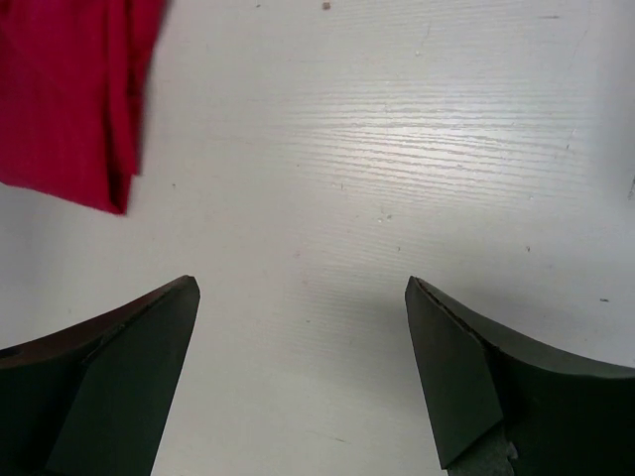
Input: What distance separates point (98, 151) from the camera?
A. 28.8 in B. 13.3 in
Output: B.
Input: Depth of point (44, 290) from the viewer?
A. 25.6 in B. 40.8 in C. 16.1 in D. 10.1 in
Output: C.
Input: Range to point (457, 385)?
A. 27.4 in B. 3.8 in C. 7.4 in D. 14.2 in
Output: B.
